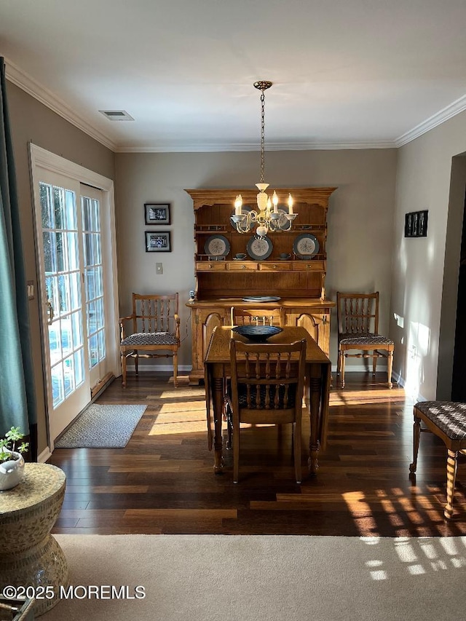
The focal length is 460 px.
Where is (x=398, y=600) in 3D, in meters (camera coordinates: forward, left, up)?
(1.99, -0.71, -1.25)

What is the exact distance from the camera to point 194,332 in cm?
491

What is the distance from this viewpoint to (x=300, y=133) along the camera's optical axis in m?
4.63

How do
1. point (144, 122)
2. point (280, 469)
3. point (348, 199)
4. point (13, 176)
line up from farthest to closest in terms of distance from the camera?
point (348, 199) > point (144, 122) > point (280, 469) > point (13, 176)

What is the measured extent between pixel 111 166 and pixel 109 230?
2.33 feet

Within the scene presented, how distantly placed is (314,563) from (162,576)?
72 cm

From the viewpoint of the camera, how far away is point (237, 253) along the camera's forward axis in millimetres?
5316

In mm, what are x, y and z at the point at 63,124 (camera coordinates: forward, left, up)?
(3721, 1362, 1494)

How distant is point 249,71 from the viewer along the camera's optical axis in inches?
113

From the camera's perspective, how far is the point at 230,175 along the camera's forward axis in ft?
17.1

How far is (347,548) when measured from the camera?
2.32 m

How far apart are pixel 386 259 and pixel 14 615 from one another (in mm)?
4814

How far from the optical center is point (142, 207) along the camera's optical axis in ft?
17.4

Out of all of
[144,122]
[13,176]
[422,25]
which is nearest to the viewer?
[422,25]

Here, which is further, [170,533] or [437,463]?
[437,463]

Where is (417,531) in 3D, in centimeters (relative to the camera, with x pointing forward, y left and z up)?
(247, -98, -118)

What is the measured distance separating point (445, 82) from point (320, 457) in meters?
2.71

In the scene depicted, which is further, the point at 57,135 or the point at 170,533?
the point at 57,135

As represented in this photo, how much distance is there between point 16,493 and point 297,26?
249 cm

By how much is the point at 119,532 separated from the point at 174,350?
2545 millimetres

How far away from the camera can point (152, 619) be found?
189 cm

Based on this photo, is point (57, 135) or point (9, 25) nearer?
point (9, 25)

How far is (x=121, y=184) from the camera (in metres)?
5.27
